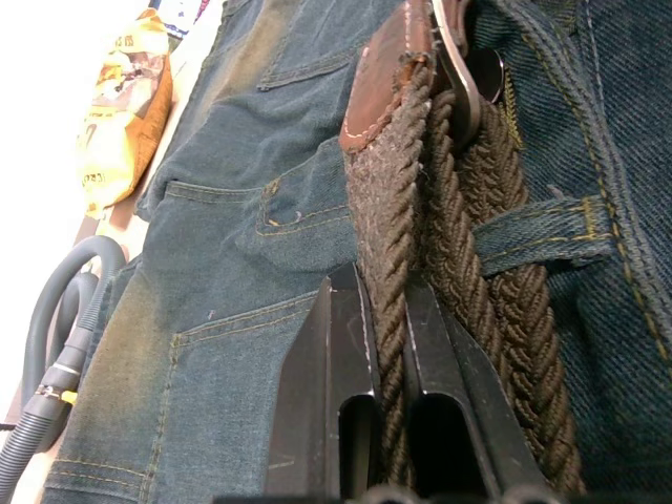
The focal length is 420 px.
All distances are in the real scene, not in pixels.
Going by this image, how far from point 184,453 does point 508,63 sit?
0.206m

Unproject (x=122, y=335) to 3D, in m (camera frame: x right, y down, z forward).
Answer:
(-0.137, 0.053, 0.264)

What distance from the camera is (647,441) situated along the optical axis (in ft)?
0.227

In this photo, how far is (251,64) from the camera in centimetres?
32.6

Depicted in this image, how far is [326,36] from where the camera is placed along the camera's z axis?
9.89 inches

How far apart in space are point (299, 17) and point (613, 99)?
0.846ft

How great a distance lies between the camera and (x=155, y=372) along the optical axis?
24.0 cm

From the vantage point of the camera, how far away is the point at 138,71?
1.557ft

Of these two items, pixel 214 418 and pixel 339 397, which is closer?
pixel 339 397

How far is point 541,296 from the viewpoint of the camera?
0.077 metres

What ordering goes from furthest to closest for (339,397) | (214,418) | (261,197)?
(261,197) > (214,418) > (339,397)

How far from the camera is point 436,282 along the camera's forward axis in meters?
0.082

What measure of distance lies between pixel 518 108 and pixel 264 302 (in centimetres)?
13.3

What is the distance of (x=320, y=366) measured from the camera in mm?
62

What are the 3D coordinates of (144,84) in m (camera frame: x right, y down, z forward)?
(-0.222, -0.195, 0.475)

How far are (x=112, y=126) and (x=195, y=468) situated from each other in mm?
419

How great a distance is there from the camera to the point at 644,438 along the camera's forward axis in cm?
7.0

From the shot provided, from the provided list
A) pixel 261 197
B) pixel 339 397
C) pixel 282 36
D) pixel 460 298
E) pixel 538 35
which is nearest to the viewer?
pixel 339 397

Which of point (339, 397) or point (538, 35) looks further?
point (538, 35)

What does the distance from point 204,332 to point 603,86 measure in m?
0.199

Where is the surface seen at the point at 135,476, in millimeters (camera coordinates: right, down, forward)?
(-104, 116, 214)

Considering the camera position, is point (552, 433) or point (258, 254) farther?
point (258, 254)
